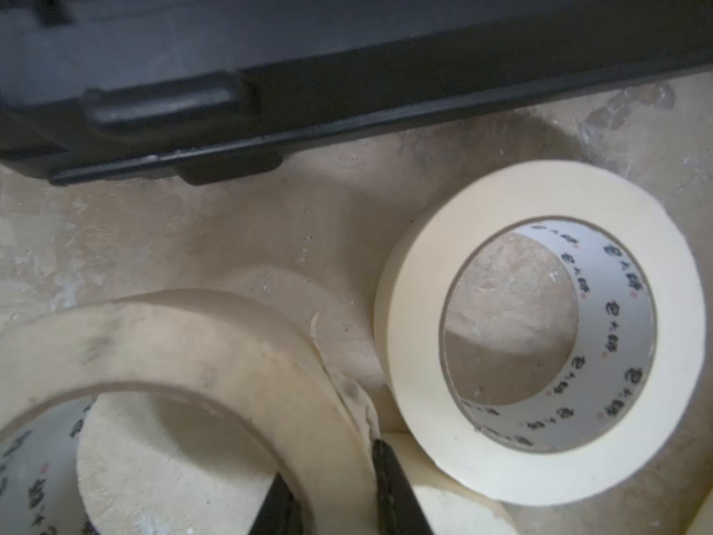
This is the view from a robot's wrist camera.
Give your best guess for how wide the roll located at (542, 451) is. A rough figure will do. Roughly 12 centimeters.
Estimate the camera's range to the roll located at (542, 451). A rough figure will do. Roughly 12 centimeters.
